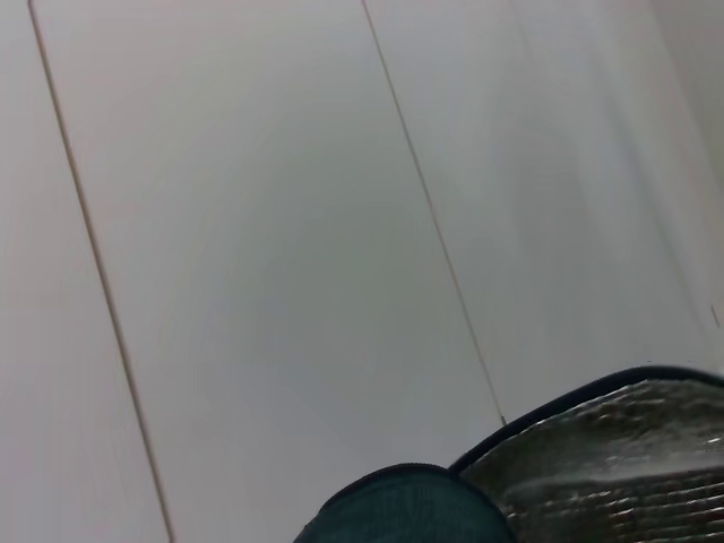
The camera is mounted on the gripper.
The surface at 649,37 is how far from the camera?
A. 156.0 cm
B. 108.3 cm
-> A. 156.0 cm
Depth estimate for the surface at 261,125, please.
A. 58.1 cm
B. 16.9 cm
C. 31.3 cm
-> A. 58.1 cm
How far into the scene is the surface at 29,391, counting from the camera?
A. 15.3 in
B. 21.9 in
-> A. 15.3 in
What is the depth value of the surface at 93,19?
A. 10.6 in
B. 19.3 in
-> B. 19.3 in
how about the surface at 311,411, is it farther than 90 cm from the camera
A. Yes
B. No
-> B. No
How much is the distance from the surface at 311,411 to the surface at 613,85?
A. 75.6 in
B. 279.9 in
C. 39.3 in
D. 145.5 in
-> C. 39.3 in
